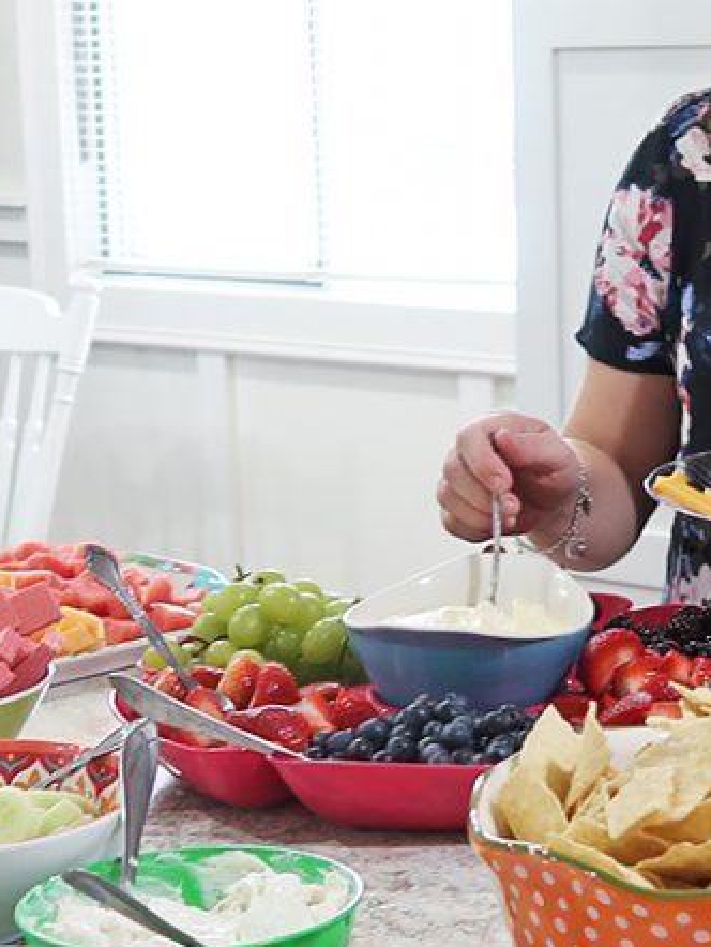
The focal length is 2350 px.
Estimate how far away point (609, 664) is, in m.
1.54
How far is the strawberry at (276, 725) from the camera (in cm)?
148.6
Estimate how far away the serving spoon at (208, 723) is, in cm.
140.9
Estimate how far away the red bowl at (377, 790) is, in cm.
143.5
